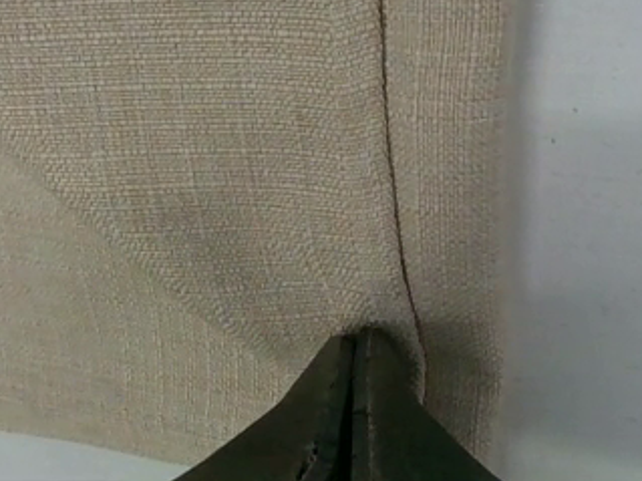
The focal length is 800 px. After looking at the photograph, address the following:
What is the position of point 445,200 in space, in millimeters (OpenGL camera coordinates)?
(21, 7, -133)

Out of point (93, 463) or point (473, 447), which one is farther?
point (93, 463)

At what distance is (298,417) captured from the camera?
10.1 centimetres

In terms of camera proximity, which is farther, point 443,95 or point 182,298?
point 182,298

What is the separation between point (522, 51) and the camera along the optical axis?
0.394ft

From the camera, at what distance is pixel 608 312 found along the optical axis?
132mm

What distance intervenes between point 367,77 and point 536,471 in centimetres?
8.2

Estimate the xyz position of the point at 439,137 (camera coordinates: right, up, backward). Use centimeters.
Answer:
(2.0, 1.7, -12.9)

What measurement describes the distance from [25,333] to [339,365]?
0.090 meters

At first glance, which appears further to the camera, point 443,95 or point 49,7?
point 49,7

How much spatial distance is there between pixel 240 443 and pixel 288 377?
0.071 meters

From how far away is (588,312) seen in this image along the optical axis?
134mm

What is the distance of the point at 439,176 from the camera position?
132mm

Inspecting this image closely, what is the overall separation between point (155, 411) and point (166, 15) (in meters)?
0.087

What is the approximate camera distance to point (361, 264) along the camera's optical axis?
143 mm

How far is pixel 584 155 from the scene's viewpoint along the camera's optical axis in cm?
12.3

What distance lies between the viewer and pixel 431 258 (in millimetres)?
139
